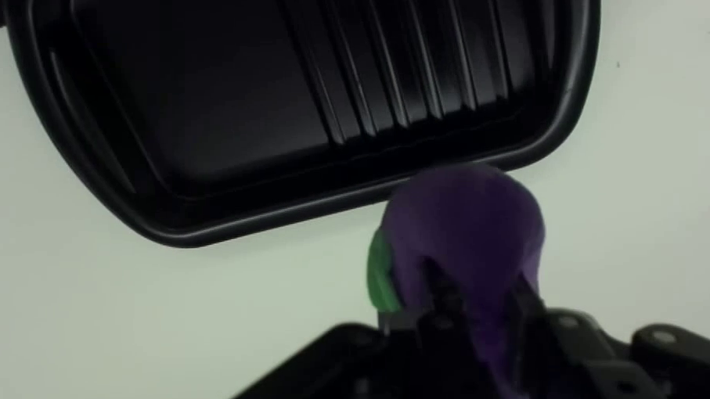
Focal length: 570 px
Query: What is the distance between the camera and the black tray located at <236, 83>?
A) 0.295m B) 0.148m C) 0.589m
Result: A) 0.295m
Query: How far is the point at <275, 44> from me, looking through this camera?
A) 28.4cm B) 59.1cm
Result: A) 28.4cm
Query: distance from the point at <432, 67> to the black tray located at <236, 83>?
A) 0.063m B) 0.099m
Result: B) 0.099m
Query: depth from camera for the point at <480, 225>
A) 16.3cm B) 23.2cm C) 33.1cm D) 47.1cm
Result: A) 16.3cm
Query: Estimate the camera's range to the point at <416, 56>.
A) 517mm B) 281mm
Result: B) 281mm
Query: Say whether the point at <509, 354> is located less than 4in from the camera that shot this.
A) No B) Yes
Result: A) No
